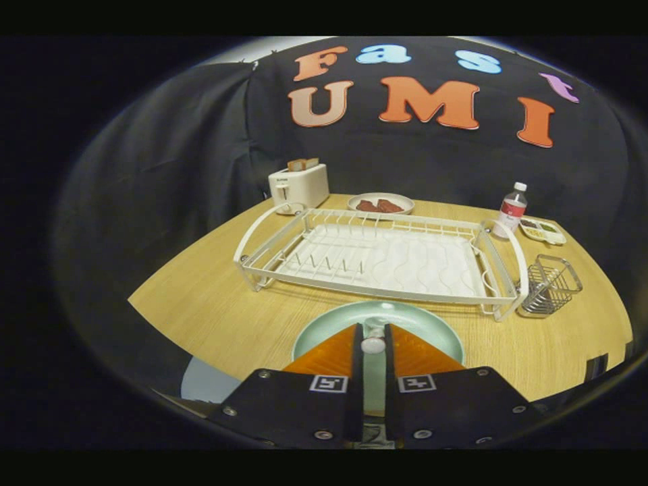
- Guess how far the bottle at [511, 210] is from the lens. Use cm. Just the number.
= 37.3
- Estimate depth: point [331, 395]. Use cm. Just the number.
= 6.1
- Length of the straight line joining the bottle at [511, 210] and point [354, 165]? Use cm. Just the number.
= 64.5
